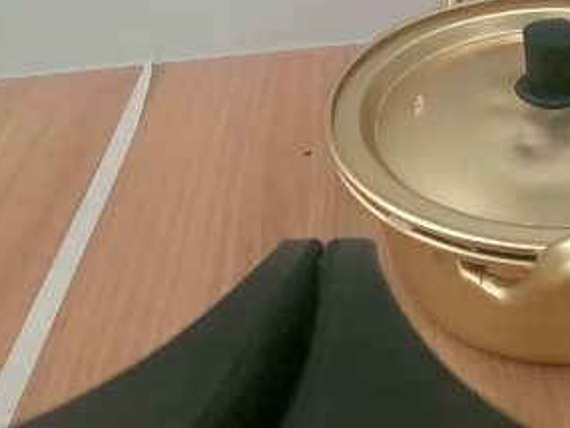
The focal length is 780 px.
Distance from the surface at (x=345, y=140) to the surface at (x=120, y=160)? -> 189 millimetres
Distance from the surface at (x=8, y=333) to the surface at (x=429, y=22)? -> 217 millimetres
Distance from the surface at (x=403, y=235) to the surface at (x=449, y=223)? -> 28 millimetres
